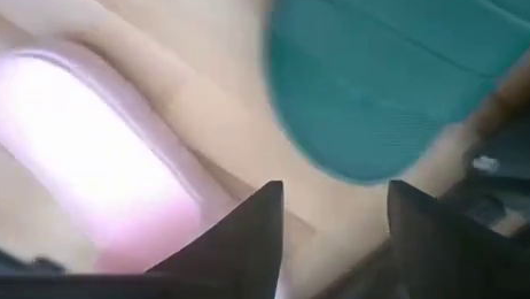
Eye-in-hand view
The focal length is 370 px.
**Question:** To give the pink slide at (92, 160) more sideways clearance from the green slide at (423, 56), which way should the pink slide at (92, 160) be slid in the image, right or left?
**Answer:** left

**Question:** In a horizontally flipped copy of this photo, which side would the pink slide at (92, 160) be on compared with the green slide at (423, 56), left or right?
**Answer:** right

